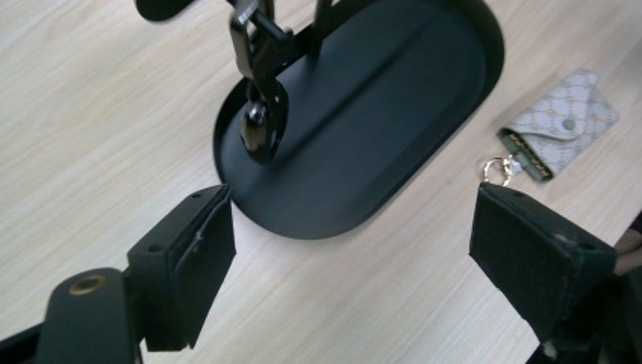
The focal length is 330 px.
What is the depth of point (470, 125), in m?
0.31
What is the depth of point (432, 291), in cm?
27.9
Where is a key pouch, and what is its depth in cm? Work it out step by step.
Pixel: (547, 135)
Opposite edges: (540, 99), (581, 150)
Apparent span = sqrt((581 - 540)^2 + (150 - 99)^2) = 65 px
Real span: about 5.9 cm
Depth = focal length * real span / apparent span = 330 * 5.9 / 65 = 30.0 cm
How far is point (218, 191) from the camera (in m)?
0.09
